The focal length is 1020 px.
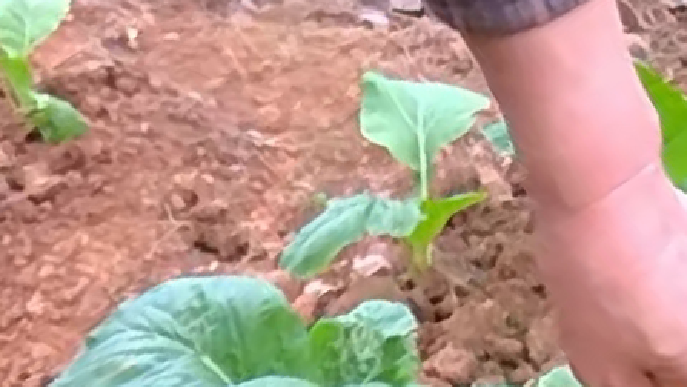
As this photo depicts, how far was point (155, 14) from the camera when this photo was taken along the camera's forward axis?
1.673 metres

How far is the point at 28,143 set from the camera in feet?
3.611

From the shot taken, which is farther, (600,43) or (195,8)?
(195,8)

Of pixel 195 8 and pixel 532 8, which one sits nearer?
pixel 532 8

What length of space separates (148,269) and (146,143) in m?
0.193

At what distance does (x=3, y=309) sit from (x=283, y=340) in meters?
0.524

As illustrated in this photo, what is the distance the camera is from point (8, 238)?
1011 millimetres

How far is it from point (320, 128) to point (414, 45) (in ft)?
0.919

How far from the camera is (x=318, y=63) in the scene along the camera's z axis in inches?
58.27

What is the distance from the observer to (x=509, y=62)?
1.125 feet

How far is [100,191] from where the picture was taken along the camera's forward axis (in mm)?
1088

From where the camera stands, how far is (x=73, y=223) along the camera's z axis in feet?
3.414

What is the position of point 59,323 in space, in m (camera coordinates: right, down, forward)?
(-0.253, 0.118, 0.947)

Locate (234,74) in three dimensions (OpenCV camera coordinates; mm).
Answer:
(-152, -168, 1478)

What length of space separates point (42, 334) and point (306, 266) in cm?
38.7

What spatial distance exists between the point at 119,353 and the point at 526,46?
10.25 inches

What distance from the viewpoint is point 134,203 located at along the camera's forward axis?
109.7 centimetres

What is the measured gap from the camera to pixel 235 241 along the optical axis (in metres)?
1.039

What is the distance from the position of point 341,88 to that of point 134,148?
1.160 ft

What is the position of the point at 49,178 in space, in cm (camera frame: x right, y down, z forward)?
(-29.4, -1.4, 107.3)
